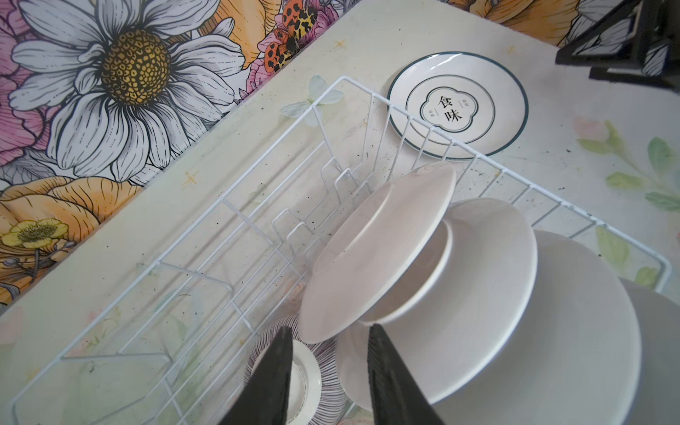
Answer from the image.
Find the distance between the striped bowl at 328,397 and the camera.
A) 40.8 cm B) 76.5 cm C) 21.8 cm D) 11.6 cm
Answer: C) 21.8 cm
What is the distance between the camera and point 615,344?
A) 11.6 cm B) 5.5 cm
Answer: A) 11.6 cm
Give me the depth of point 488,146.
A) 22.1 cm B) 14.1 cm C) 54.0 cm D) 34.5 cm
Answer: D) 34.5 cm
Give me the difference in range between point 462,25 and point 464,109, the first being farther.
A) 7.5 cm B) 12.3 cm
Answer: A) 7.5 cm
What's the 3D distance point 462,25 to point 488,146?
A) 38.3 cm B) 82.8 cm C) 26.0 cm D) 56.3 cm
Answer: C) 26.0 cm
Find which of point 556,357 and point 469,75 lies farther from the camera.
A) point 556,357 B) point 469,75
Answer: B) point 469,75
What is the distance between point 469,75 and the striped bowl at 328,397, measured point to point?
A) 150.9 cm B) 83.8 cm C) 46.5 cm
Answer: C) 46.5 cm
